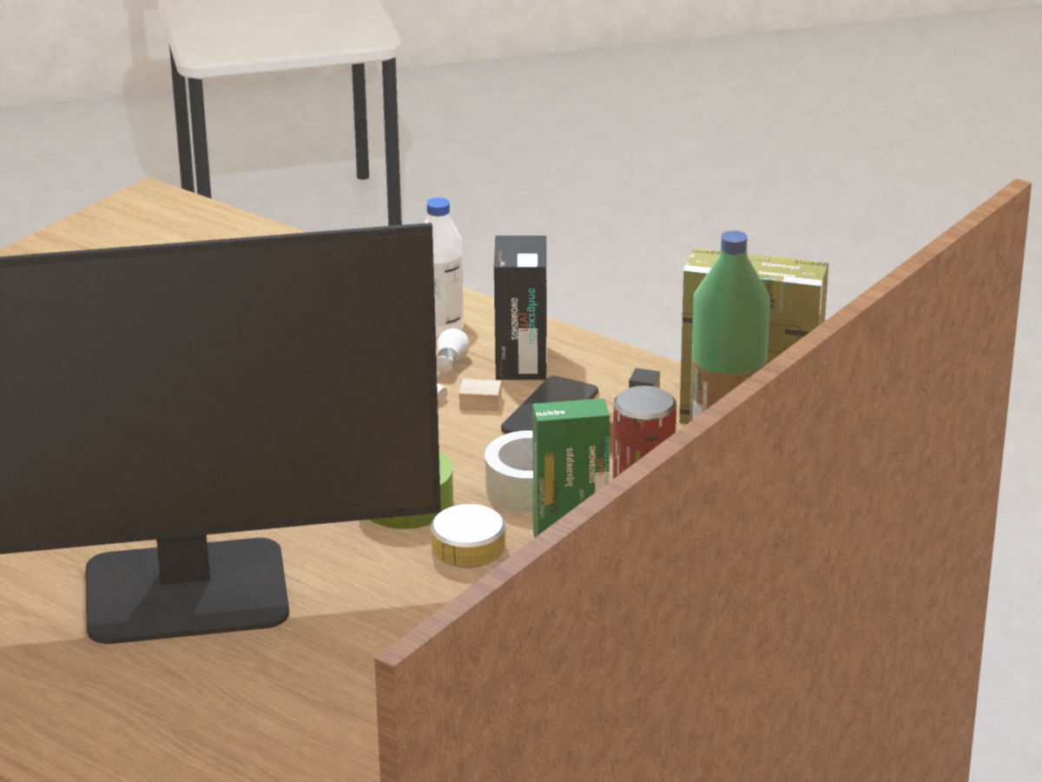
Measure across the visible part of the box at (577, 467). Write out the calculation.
Real size ≈ 8.7 cm
Edge pixels: (532, 467), (609, 467)
Size in pixels = 609 − 532 = 77 px
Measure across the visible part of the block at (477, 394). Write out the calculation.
Real size ≈ 5.1 cm
Edge pixels: (459, 394), (500, 395)
Size in pixels = √((500 − 459)² + (395 − 394)²) = 41 px
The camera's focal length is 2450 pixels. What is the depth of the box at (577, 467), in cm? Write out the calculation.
Depth = focal length × real size / size in pixels = 2450 × 8.7 / 77 = 276.8 cm
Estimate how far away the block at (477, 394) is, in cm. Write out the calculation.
Depth = focal length × real size / size in pixels = 2450 × 5.1 / 41 = 304.8 cm
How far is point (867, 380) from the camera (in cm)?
255.5
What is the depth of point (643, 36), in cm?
597.6
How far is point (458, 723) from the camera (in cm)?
208.9
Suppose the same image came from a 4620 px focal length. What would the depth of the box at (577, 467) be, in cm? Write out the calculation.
Depth = focal length × real size / size in pixels = 4620 × 8.7 / 77 = 522.0 cm
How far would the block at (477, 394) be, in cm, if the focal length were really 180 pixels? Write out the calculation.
Depth = focal length × real size / size in pixels = 180 × 5.1 / 41 = 22.4 cm
